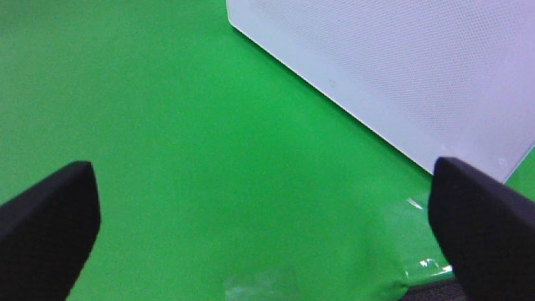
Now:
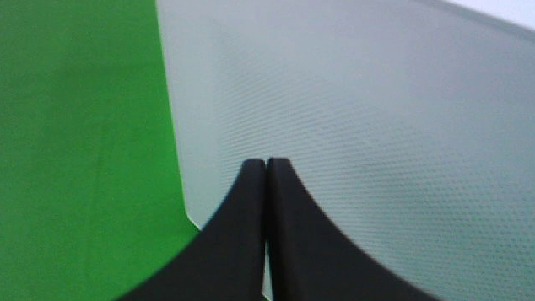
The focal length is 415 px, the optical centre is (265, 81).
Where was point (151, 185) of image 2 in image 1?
[205, 12]
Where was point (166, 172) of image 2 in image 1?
[214, 5]
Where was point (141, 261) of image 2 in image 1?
[203, 46]
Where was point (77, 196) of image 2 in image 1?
[160, 16]
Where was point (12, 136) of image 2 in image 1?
out of view
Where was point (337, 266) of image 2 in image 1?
on the gripper
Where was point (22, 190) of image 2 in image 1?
[125, 13]
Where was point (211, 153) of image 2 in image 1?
out of view
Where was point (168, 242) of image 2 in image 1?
[218, 38]
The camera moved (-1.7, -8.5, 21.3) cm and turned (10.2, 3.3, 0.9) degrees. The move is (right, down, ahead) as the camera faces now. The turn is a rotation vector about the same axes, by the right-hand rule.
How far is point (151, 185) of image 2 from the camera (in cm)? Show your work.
Match in image 1: (205, 12)
Lens distortion: small
Without the rotation = (205, 12) rotated by (-10.2, -3.3, -0.9) degrees = (181, 87)
Parallax in y = 87 - 185 = -98 px
Pixels from centre = 87 - 81 = 6 px
Depth = (focal length * move down - pixels from centre * move ahead) / parallax = (415 * (-8.5) - 6 * 21.3) / (-98) = (-3527.5 - 127.8) / (-98) = -3655.3 / (-98) = 37.3 cm
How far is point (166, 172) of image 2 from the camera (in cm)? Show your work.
Match in image 1: (214, 5)
Lens distortion: small
Without the rotation = (214, 5) rotated by (-10.2, -3.3, -0.9) degrees = (190, 80)
Parallax in y = 80 - 172 = -92 px
Pixels from centre = 80 - 81 = -1 px
Depth = (focal length * move down - pixels from centre * move ahead) / parallax = (415 * (-8.5) - (-1) * 21.3) / (-92) = (-3527.5 - (-21.3)) / (-92) = -3506.2 / (-92) = 38.1 cm
